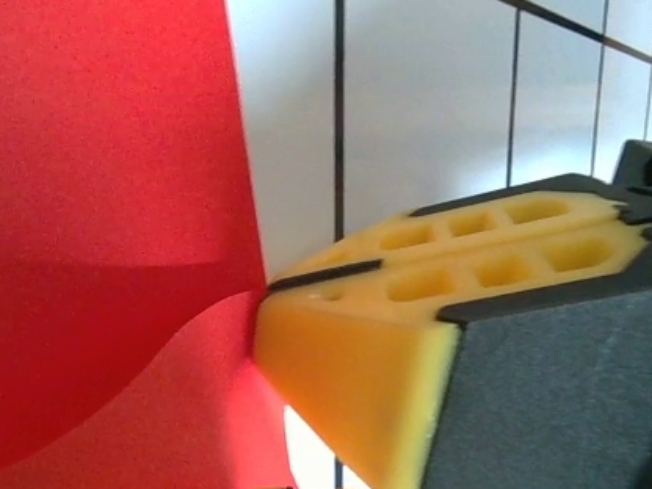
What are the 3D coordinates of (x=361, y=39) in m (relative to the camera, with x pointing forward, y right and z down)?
(0.150, 0.008, -0.048)

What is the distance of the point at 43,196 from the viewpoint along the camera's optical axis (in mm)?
89

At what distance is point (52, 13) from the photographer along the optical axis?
0.090 meters

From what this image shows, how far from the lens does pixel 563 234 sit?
10.7 cm

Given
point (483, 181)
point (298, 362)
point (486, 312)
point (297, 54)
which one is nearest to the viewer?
point (486, 312)

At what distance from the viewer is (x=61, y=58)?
9.1 centimetres

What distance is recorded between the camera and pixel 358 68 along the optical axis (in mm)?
150

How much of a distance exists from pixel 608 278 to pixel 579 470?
0.030 meters

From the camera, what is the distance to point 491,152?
8.38 inches

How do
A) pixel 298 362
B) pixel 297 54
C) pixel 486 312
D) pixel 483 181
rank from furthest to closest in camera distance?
pixel 483 181 → pixel 297 54 → pixel 298 362 → pixel 486 312

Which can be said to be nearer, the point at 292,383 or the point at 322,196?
the point at 292,383

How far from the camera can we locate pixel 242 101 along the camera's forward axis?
12.2 cm

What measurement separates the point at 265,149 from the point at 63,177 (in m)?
0.047

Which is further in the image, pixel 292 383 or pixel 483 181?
pixel 483 181

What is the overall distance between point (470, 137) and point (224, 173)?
106mm

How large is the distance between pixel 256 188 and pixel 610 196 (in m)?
0.068

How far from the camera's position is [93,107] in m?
0.095

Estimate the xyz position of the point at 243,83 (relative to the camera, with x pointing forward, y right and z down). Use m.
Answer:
(0.122, -0.016, -0.031)

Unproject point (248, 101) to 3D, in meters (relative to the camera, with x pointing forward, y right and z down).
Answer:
(0.124, -0.015, -0.028)

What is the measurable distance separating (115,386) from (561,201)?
0.285 ft

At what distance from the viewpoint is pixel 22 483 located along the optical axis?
88mm

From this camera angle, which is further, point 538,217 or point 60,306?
point 538,217

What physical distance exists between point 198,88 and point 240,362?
52mm
